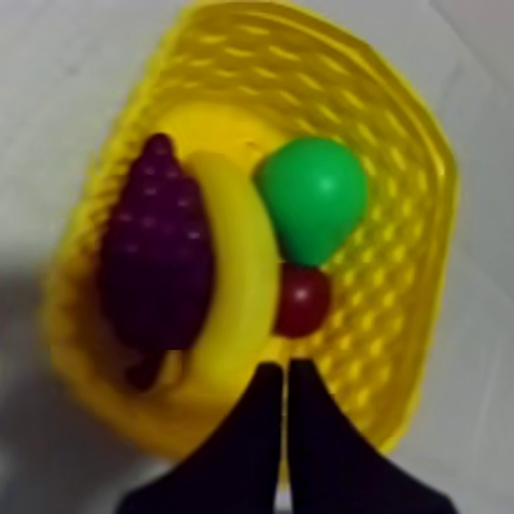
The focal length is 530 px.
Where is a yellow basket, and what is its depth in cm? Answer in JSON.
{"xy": [412, 178], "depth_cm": 30.4}
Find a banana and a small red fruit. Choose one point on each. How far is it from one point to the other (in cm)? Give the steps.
Banana: at (237, 286), depth ≈ 26.6 cm
Small red fruit: at (301, 301), depth ≈ 29.5 cm
Difference across the image ≈ 3.3 cm
Depth difference = 29.5 − 26.6 = 2.9 cm
Straight-line distance = √(difference across the image² + depth difference²) = √(3.3² + 2.9²) = 4.4 cm
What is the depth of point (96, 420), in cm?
26.1
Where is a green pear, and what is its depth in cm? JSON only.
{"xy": [309, 192], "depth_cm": 29.0}
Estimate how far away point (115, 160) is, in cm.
19.3
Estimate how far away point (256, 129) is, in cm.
32.8
